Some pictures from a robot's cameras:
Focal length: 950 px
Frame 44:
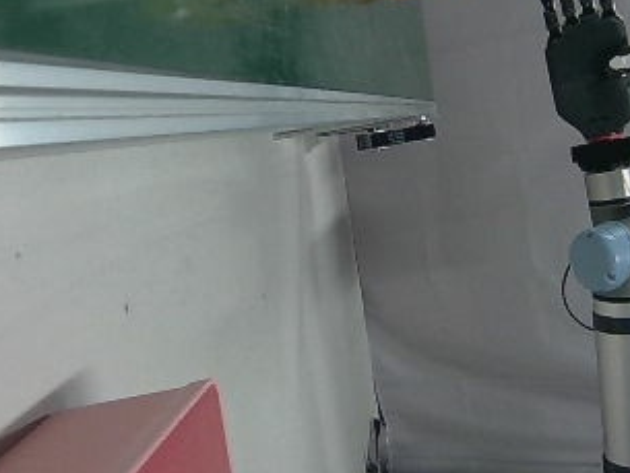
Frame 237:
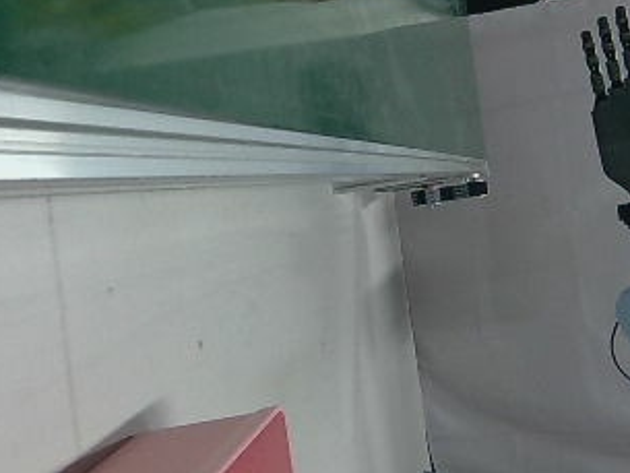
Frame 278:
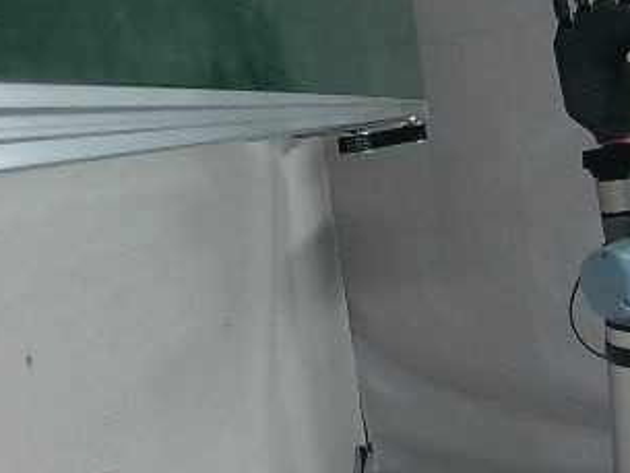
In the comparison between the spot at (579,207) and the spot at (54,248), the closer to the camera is the spot at (54,248).
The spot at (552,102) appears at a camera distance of 1.43 metres.
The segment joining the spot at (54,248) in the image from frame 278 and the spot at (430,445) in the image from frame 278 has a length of 1.04 metres.
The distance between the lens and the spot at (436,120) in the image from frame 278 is 1.47 metres.
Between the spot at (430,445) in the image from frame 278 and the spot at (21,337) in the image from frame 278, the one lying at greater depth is the spot at (430,445) in the image from frame 278.
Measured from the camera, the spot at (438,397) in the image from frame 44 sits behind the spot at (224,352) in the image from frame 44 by 0.76 metres.
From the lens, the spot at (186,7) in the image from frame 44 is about 0.32 metres away.
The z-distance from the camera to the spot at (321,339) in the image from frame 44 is 1.34 metres.
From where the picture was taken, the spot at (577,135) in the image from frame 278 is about 1.43 metres away.
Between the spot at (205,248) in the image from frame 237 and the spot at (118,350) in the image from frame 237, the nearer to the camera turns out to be the spot at (118,350) in the image from frame 237.
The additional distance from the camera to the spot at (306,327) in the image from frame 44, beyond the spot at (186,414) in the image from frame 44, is 0.66 metres.
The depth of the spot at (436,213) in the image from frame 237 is 1.70 metres.
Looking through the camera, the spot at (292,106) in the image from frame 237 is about 0.40 metres away.
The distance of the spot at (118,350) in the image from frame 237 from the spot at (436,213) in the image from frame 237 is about 1.10 metres.
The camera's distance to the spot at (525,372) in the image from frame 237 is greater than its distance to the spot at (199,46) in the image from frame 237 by 1.38 metres.
